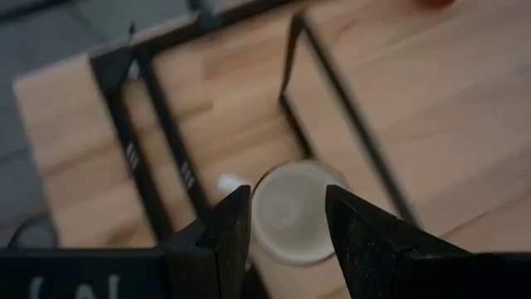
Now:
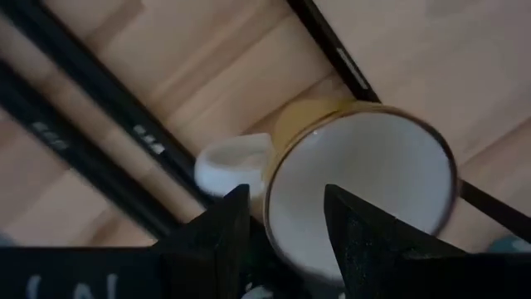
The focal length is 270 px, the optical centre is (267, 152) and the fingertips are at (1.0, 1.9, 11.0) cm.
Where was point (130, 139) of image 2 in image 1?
[175, 173]
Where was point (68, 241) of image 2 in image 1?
[94, 237]
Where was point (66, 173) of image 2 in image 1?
[127, 182]
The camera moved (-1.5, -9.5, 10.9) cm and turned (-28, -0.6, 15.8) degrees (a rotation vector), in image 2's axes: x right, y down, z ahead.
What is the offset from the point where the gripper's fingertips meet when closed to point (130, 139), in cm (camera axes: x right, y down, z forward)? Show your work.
In image 1: (175, 173)
Lens distortion: small
With the camera's turn undone = (175, 173) rotated by (28, 0.6, -15.8) degrees = (163, 63)
Parallax in y = 63 − 139 = -76 px
Pixels from centre = 63 − 152 = -89 px
Depth = (focal length × move down − pixels from centre × move ahead) / parallax = (270 × (-9.5) − (-89) × 10.9) / (-76) = (-2565 − (-970.1)) / (-76) = -1594.9 / (-76) = 21.0 cm
Right of the camera = (x − centre x) × depth / focal length = (130 − 267) × 21.0 / 270 = -10.7 cm
Down from the camera = (y − centre y) × depth / focal length = (139 − 152) × 21.0 / 270 = -1.0 cm
From the fingertips = (right, down, depth) − fingertips = (-10.7, -1.0, 21.0) − (1.0, 1.9, 11.0) = (-11.7, -2.9, 10.0) cm
Is that point where the fingertips would close? no
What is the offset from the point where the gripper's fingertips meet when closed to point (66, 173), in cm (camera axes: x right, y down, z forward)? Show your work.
In image 1: (127, 182)
Lens distortion: small
With the camera's turn undone = (127, 182) rotated by (28, 0.6, -15.8) degrees = (121, 86)
Parallax in y = 86 − 173 = -87 px
Pixels from centre = 86 − 152 = -66 px
Depth = (focal length × move down − pixels from centre × move ahead) / parallax = (270 × (-9.5) − (-66) × 10.9) / (-87) = (-2565 − (-719.4)) / (-87) = -1845.6 / (-87) = 21.2 cm
Right of the camera ≈ -16.0 cm
Down from the camera ≈ 1.7 cm
From the fingertips = (right, down, depth) − fingertips = (-16.0, 1.7, 21.2) − (1.0, 1.9, 11.0) = (-17.0, -0.2, 10.2) cm
Is that point where the fingertips would close? no
